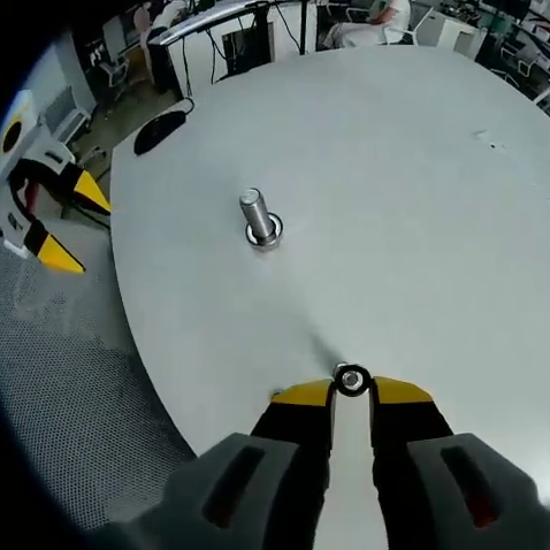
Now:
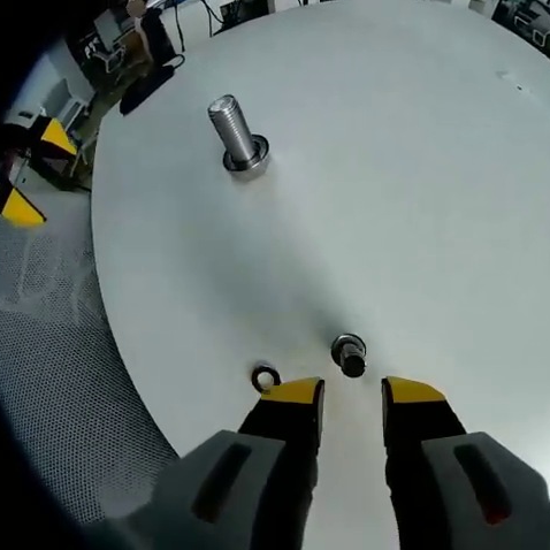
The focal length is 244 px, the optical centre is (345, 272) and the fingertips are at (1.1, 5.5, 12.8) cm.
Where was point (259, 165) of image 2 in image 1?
[275, 241]
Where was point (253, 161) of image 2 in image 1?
[271, 238]
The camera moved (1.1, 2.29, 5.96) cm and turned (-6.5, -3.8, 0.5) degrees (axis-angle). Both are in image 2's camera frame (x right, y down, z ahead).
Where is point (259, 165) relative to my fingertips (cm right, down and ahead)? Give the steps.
Match in image 1: (275, 241)
Lens distortion: too large to triangulate
Depth ≈ 15.3 cm
Right of the camera ≈ -6.1 cm
Down from the camera ≈ -7.6 cm
From the fingertips = (right, down, depth) - fingertips = (-6.1, -7.6, 15.3) - (1.1, 5.5, 12.8) = (-7.2, -13.1, 2.5) cm
Between the fingers? no
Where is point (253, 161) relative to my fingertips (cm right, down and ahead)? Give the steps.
Match in image 1: (271, 238)
Lens distortion: too large to triangulate
Depth ≈ 15.1 cm
Right of the camera ≈ -6.5 cm
Down from the camera ≈ -7.9 cm
From the fingertips = (right, down, depth) - fingertips = (-6.5, -7.9, 15.1) - (1.1, 5.5, 12.8) = (-7.6, -13.4, 2.3) cm
Between the fingers? no
